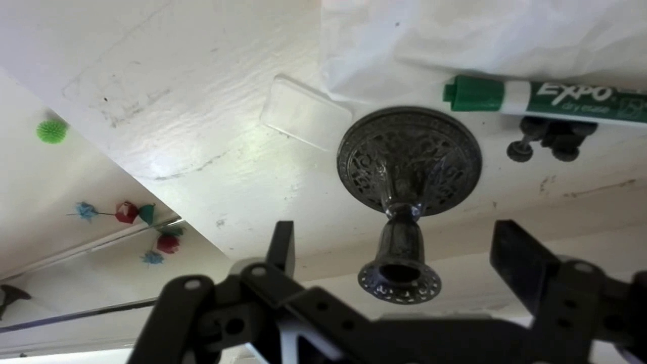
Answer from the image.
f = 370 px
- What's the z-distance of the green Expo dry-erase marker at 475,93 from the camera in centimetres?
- 18.8 cm
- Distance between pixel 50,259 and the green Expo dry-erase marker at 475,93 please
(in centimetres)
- 121.7 cm
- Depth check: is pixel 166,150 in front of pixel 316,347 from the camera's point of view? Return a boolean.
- false
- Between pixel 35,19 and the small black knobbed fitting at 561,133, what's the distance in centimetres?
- 30.9 cm
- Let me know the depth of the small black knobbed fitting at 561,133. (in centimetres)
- 19.7 cm
